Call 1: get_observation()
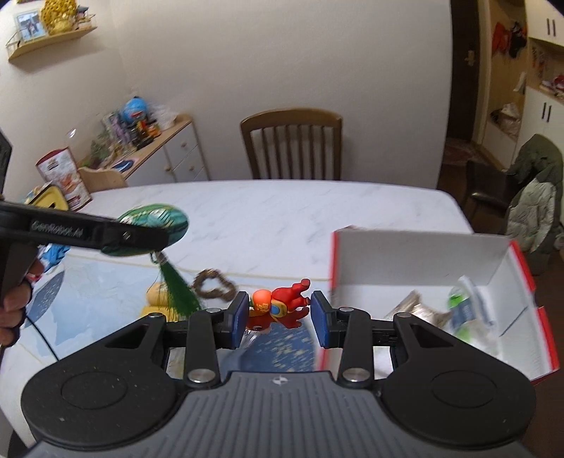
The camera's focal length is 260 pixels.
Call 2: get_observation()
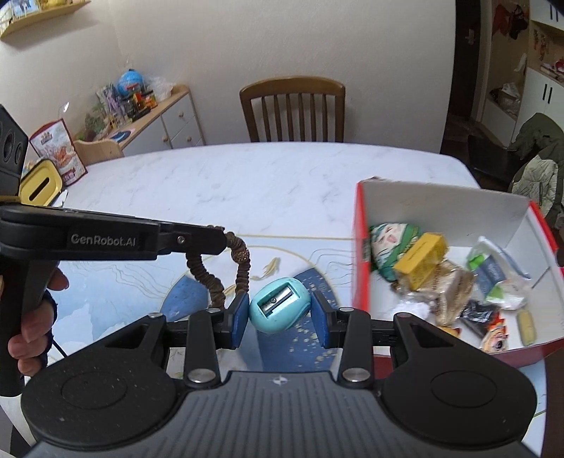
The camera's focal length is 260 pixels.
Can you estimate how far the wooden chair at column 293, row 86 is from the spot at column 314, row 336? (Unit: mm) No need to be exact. 1015
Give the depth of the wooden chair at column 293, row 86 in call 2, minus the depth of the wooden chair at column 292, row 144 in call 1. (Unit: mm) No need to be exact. -192
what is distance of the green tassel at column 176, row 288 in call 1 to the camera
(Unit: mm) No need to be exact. 208
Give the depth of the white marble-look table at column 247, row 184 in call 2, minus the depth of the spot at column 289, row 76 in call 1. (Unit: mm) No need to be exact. -512
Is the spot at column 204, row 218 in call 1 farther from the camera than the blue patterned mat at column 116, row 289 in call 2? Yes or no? Yes
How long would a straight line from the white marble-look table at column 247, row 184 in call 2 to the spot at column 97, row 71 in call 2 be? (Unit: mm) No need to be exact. 1078
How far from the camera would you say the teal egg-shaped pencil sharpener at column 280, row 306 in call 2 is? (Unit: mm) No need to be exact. 130
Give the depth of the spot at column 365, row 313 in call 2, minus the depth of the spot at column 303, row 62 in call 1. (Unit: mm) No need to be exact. -876
